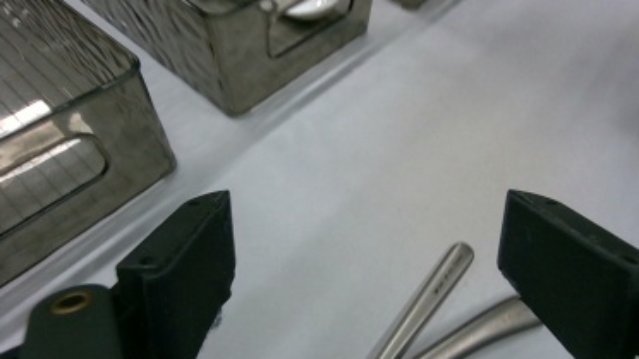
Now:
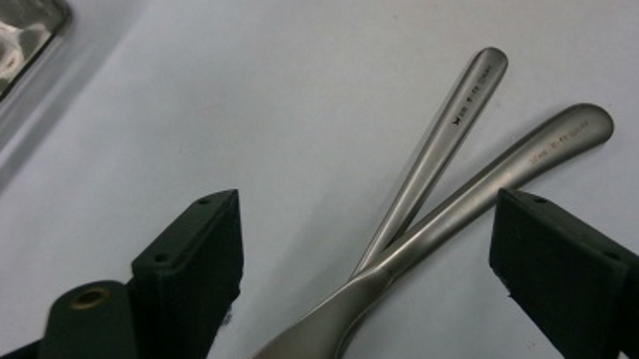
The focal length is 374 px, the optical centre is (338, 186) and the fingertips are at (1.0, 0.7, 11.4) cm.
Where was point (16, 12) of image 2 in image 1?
[143, 161]
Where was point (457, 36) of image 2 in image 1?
[440, 230]
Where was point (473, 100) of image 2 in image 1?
[448, 277]
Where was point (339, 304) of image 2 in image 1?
out of view
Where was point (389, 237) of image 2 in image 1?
out of view
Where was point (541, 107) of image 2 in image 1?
[497, 291]
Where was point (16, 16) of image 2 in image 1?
[142, 163]
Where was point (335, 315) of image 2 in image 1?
out of view
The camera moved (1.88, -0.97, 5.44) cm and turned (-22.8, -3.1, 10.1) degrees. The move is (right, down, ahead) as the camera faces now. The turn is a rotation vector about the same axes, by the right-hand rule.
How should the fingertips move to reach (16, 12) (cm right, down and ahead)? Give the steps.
Same point in image 1: (143, 161)
Lens distortion: small
With the camera's turn undone = (143, 161) rotated by (22.8, 3.1, -10.1) degrees = (136, 40)
Parallax in x = 136 - 16 = 120 px
Pixels from centre = 136 - 338 = -202 px
Depth = (focal length * move right - pixels from centre * move ahead) / parallax = (374 * 1.88 - (-202) * 5.44) / 120 = (703.12 - (-1098.88)) / 120 = 1802 / 120 = 15.0 cm
Right of the camera = (x - centre x) * depth / focal length = (16 - 338) * 15.0 / 374 = -12.9 cm
Down from the camera = (y - centre y) * depth / focal length = (12 - 186) * 15.0 / 374 = -7.0 cm
Offset = (right, down, depth) - fingertips = (-12.9, -7.0, 15.0) - (1.0, 0.7, 11.4) = (-13.9, -7.7, 3.6) cm
If I closed now, would that point be between the fingertips? no
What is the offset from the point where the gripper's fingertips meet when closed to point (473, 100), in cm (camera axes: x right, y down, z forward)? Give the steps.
Same point in image 1: (448, 277)
Lens distortion: small
With the camera's turn undone = (448, 277) rotated by (22.8, 3.1, -10.1) degrees = (471, 104)
Parallax in y = 104 - 100 = 4 px, too small to triangulate
Depth ~ 14.8 cm
Right of the camera = (x - centre x) * depth / focal length = (473 - 338) * 14.8 / 374 = 5.3 cm
Down from the camera = (y - centre y) * depth / focal length = (100 - 186) * 14.8 / 374 = -3.4 cm
Offset = (right, down, depth) - fingertips = (5.3, -3.4, 14.8) - (1.0, 0.7, 11.4) = (4.3, -4.1, 3.4) cm
If I closed now, would that point be between the fingertips? no
